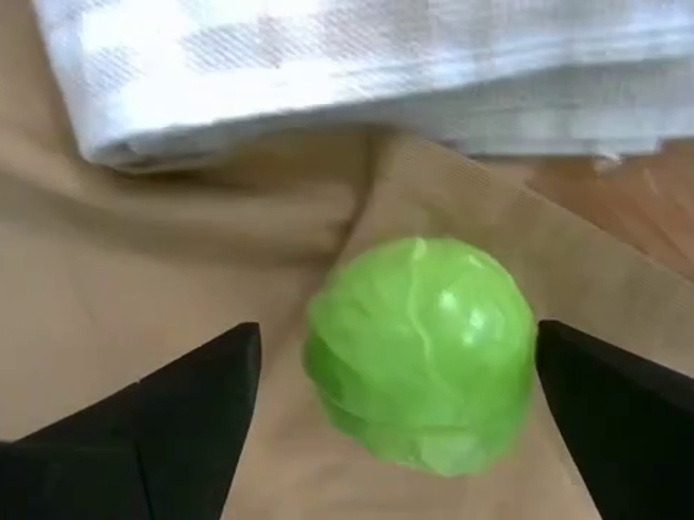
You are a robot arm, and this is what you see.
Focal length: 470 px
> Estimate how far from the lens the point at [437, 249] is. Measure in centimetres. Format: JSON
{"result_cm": 9.3}
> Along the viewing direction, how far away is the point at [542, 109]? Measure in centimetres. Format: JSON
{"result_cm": 8.9}
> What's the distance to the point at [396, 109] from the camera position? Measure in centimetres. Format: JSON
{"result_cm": 9.0}
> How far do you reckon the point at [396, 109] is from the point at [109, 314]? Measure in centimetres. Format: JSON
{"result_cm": 10.6}
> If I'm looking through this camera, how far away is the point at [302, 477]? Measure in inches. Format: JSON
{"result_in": 5.9}
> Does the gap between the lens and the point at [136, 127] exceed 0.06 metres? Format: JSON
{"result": true}
